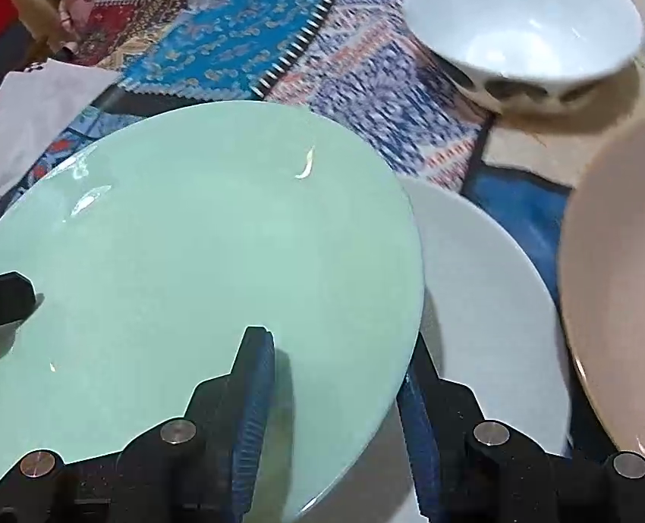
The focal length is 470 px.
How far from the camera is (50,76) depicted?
67.1cm

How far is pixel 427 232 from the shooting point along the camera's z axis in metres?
0.180

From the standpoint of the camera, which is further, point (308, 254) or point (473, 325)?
point (473, 325)

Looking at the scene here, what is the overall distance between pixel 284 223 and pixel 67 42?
1.090 meters

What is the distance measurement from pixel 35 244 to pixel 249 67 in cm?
24.1

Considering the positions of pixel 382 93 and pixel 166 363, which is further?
pixel 382 93

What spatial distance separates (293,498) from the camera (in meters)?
0.094

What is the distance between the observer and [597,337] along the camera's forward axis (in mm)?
131

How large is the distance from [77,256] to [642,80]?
1.010 ft

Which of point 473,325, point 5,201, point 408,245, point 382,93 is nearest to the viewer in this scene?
point 408,245

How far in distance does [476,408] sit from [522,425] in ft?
0.185

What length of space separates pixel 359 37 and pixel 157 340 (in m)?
0.266

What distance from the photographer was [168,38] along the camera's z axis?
39.2 cm

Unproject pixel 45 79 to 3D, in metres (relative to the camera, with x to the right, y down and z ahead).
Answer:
(-0.488, -0.311, 0.672)

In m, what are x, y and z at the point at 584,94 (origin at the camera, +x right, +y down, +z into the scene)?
(0.131, -0.082, 0.198)

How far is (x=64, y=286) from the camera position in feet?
0.507

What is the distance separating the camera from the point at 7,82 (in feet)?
2.305

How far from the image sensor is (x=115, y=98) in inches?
14.91

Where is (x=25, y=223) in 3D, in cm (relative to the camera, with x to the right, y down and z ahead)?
(-12.5, -1.4, 16.8)

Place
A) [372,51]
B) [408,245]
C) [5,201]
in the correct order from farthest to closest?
1. [5,201]
2. [372,51]
3. [408,245]

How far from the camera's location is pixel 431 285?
17.3 cm

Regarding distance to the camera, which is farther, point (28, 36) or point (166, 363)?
point (28, 36)

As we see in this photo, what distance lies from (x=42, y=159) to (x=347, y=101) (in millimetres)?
279
